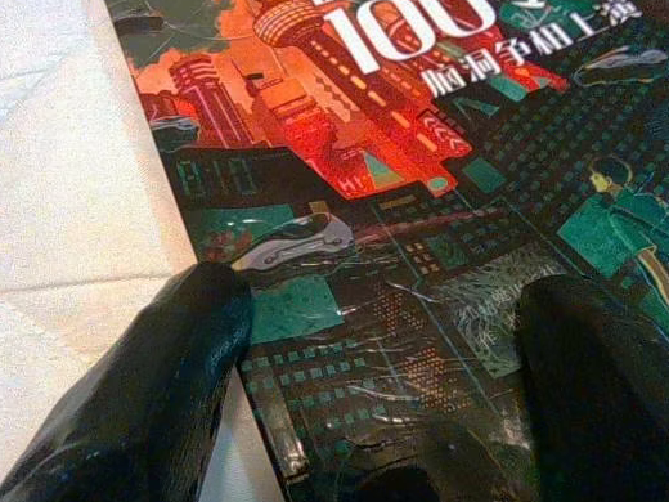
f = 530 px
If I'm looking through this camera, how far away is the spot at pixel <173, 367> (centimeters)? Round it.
7 cm
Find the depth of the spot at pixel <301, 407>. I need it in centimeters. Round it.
9 cm
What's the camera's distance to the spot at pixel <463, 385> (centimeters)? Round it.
10 cm
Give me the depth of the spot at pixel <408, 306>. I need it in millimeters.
102 mm
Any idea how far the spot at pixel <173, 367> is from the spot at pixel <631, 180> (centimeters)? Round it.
10 cm
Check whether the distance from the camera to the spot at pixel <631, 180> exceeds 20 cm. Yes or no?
no
